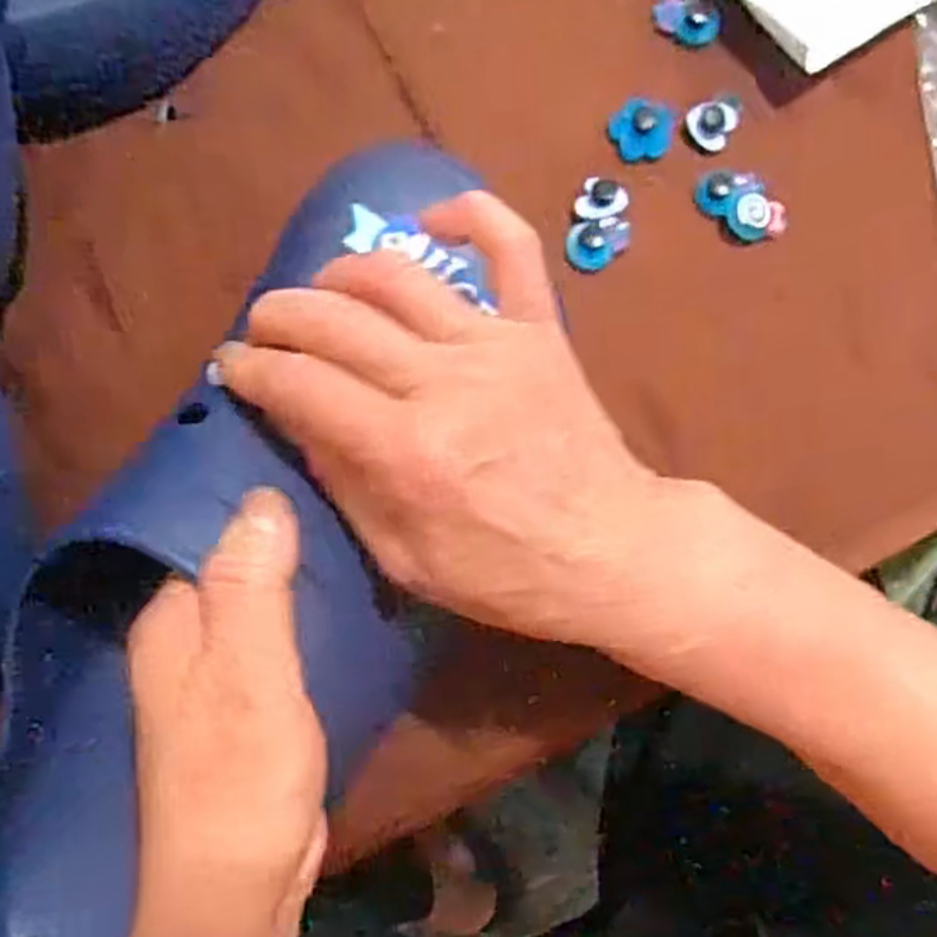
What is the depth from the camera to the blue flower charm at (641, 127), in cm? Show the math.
Edges: (605, 131), (676, 131)
Actual size across the view ≈ 2.8 cm
Apparent size = 676 - 605 = 71 px
Focal length ≈ 960 px
Distance from the camera = focal length · actual size / apparent size = 960 · 2.8 / 71 = 37.9 cm
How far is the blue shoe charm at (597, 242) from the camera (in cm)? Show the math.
Edges: (563, 243), (630, 242)
Actual size across the view ≈ 2.6 cm
Apparent size = √((630 - 563)² + (243 - 242)²) = 67 px
Distance from the camera = focal length · actual size / apparent size = 960 · 2.6 / 67 = 37.3 cm
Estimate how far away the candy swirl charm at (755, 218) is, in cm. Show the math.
Edges: (724, 221), (787, 221)
Actual size across the view ≈ 2.5 cm
Apparent size = 787 - 724 = 63 px
Distance from the camera = focal length · actual size / apparent size = 960 · 2.5 / 63 = 38.1 cm
